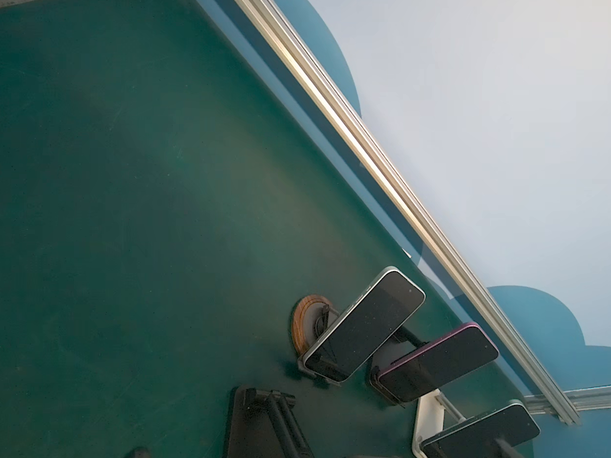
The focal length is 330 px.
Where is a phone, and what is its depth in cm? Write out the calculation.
Pixel: (392, 297)
Edge pixels: (318, 375), (409, 279)
Size in pixels = √((409 − 318)² + (375 − 279)²) = 132 px
Real size ≈ 14.3 cm
Distance = focal length × real size / size in pixels = 330 × 14.3 / 132 = 35.8 cm
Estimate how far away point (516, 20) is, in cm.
38.7
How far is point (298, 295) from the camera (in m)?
0.407
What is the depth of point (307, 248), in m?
0.445
